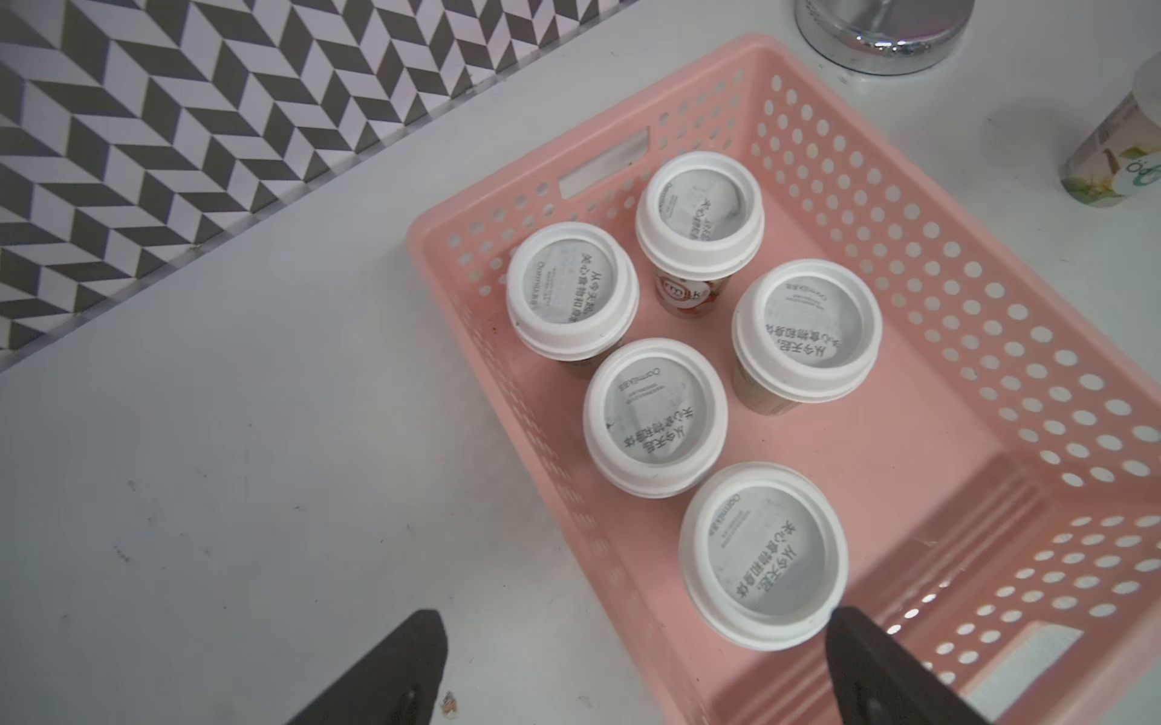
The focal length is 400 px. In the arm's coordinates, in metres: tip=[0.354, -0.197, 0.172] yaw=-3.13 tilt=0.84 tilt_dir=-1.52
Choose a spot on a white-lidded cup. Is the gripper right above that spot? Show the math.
White-lidded cup: pixel (655, 401)
Going straight down, the gripper lands at: (626, 581)
Error right in the image ≈ 0.017 m
Error up in the image ≈ 0.079 m
Image right, in the arm's axes = (cos(yaw), sin(yaw)) = (cos(-3.13), sin(-3.13)) = (-1.000, -0.012)
Image up, in the arm's axes = (-sin(yaw), cos(yaw)) = (0.012, -1.000)
Move = error right × image right + error up × image up = 0.017 × (-1.000, -0.012) + 0.079 × (0.012, -1.000) = (-0.016, -0.079) m
Goal = tip + move = (0.354, -0.197) + (-0.016, -0.079) = (0.338, -0.276) m
Distance to move = √((-0.016)² + (-0.079)²) = 0.081 m
Lined up (within 0.02 m)? 0.081 ≥ 0.02, so no
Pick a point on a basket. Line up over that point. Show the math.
Basket: pixel (985, 464)
Going straight down, the gripper lands at: (626, 581)
Error right in the image ≈ 0.224 m
Error up in the image ≈ 0.062 m
Image right, in the arm's axes = (cos(yaw), sin(yaw)) = (cos(-3.13), sin(-3.13)) = (-1.000, -0.012)
Image up, in the arm's axes = (-sin(yaw), cos(yaw)) = (0.012, -1.000)
Move = error right × image right + error up × image up = 0.224 × (-1.000, -0.012) + 0.062 × (0.012, -1.000) = (-0.223, -0.065) m
Goal = tip + move = (0.354, -0.197) + (-0.223, -0.065) = (0.131, -0.262) m
Distance to move = √((-0.223)² + (-0.065)²) = 0.232 m
Already lined up (within 0.02 m)? 0.232 ≥ 0.02, so no
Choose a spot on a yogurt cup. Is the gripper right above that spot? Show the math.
Yogurt cup: pixel (699, 209)
Going straight down, the gripper lands at: (626, 581)
Error right in the image ≈ 0.046 m
Error up in the image ≈ 0.187 m
Image right, in the arm's axes = (cos(yaw), sin(yaw)) = (cos(-3.13), sin(-3.13)) = (-1.000, -0.012)
Image up, in the arm's axes = (-sin(yaw), cos(yaw)) = (0.012, -1.000)
Move = error right × image right + error up × image up = 0.046 × (-1.000, -0.012) + 0.187 × (0.012, -1.000) = (-0.044, -0.188) m
Goal = tip + move = (0.354, -0.197) + (-0.044, -0.188) = (0.310, -0.385) m
Distance to move = √((-0.044)² + (-0.188)²) = 0.193 m
Lined up (within 0.02 m)? 0.193 ≥ 0.02, so no
